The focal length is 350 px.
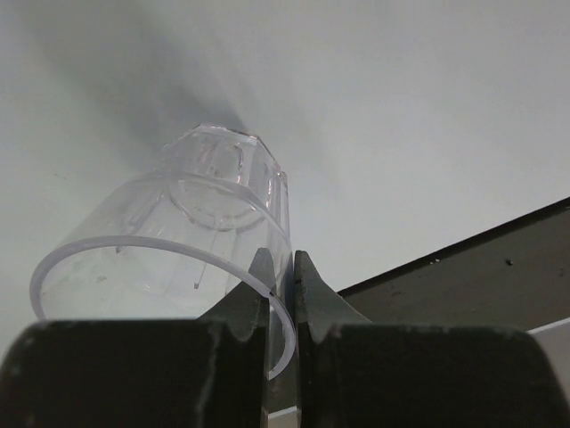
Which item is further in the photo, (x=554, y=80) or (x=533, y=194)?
(x=533, y=194)

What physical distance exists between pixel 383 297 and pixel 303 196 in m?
0.112

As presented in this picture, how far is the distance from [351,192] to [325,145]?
0.037 m

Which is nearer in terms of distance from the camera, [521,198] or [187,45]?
[187,45]

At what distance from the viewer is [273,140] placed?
200mm

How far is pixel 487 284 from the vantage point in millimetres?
270

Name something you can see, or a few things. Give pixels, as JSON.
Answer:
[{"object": "clear glass tumbler", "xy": [178, 240]}]

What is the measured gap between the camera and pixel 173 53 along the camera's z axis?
0.566 ft

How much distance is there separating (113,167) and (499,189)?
0.242 m

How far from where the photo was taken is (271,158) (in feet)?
0.670

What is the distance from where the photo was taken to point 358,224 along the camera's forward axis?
236mm

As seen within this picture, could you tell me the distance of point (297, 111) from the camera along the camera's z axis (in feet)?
0.626

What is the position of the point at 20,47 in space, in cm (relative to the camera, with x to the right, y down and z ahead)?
(-13.0, -8.2, 16.8)

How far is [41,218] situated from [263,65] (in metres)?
0.173

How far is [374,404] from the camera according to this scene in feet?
0.096

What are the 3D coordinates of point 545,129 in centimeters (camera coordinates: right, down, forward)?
(15.2, -5.1, 20.3)

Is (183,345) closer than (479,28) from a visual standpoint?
Yes

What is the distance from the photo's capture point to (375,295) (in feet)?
0.888
